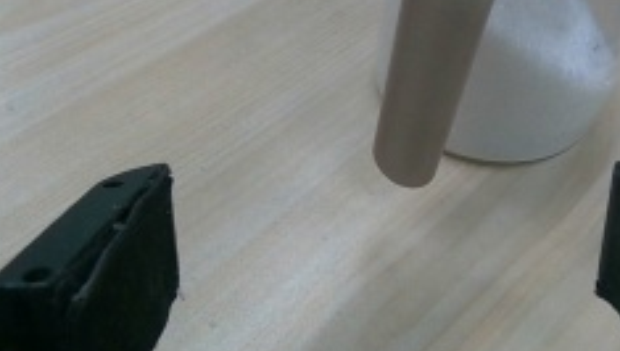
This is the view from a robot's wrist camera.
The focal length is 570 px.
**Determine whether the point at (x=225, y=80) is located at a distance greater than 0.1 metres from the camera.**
Yes.

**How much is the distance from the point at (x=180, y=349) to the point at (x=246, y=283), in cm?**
~2.3 centimetres.

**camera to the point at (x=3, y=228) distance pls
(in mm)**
~166 millimetres.

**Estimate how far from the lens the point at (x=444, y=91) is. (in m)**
~0.122 metres.

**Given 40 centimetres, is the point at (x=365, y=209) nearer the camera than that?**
Yes.

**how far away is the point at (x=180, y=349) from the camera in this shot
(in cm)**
~14.7 centimetres.

